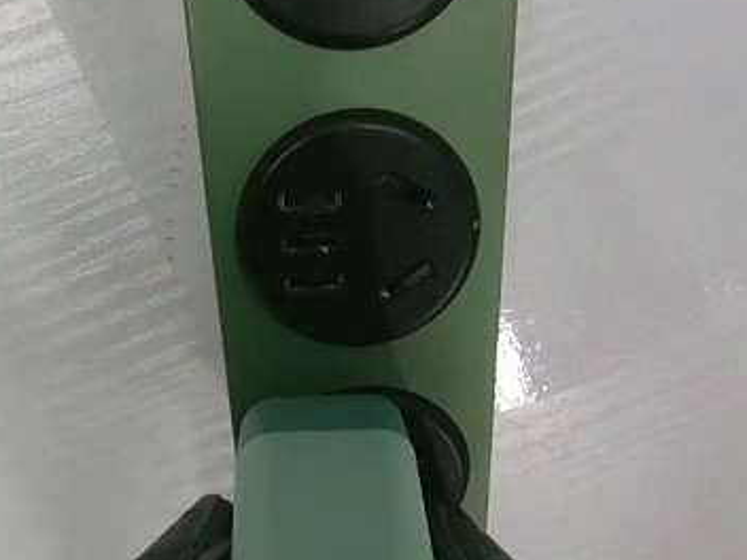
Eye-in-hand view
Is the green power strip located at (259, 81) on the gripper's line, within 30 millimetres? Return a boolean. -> false
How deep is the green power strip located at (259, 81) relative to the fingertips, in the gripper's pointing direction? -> 0.025 metres
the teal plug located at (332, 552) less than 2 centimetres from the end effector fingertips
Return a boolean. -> false
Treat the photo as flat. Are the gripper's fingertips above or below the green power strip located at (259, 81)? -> below
